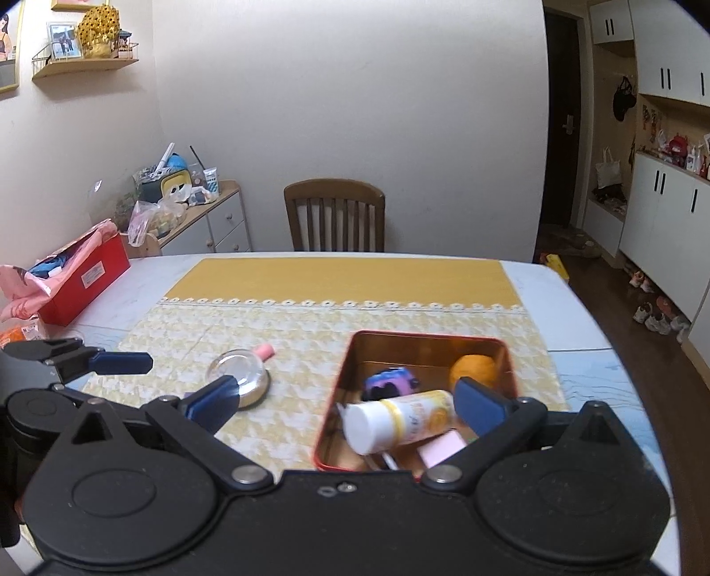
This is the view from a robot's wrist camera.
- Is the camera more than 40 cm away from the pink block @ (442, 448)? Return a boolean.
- False
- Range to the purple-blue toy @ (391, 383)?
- About 32 cm.
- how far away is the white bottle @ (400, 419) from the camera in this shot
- About 26 cm.
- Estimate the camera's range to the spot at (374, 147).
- About 118 cm.
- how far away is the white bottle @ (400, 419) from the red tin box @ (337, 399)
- About 8 cm.
